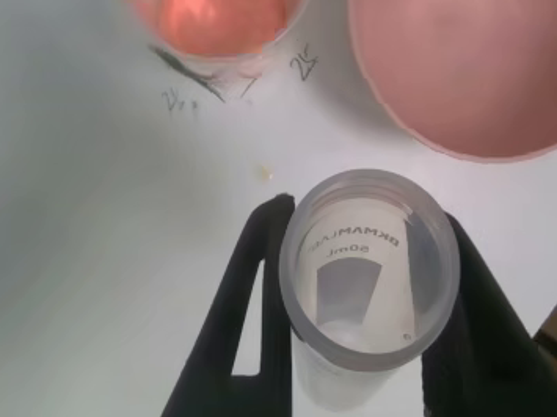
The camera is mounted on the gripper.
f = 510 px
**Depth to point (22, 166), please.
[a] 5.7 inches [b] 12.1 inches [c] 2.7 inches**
[b] 12.1 inches

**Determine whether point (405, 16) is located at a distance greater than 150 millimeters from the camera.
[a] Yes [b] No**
[a] Yes

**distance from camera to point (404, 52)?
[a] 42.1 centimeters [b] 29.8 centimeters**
[b] 29.8 centimeters

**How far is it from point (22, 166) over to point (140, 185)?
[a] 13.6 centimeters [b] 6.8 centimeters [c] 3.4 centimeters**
[b] 6.8 centimeters

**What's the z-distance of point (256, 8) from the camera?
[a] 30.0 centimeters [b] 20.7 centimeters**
[a] 30.0 centimeters

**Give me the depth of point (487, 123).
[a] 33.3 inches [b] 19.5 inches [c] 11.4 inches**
[c] 11.4 inches

